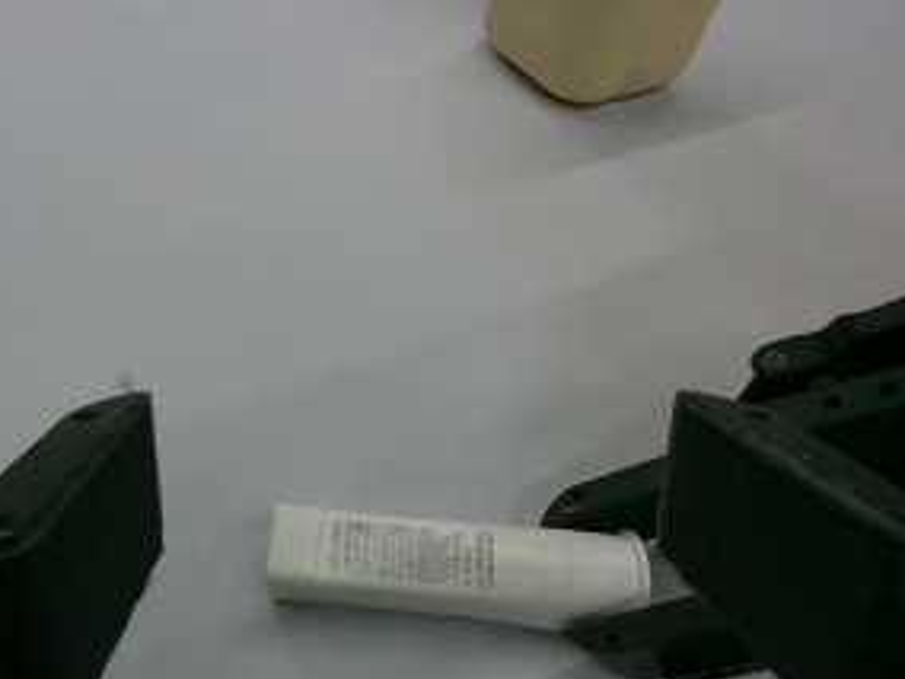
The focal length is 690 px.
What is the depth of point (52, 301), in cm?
22.6
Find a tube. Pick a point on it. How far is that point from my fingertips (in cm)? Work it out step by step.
Where the fingertips would meet: pixel (415, 428), depth ≈ 11.4 cm
Tube: pixel (431, 565), depth ≈ 16.0 cm
Ahead = object depth − fingertip depth = 16.0 − 11.4 = 4.6 cm
Right of the fingertips ≈ 0.8 cm
Down from the fingertips ≈ 3.5 cm
Total distance = √(ahead² + right² + down²) = √(4.6² + 0.8² + 3.5²) = 5.8 cm
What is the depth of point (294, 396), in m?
0.21
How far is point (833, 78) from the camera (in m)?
0.37
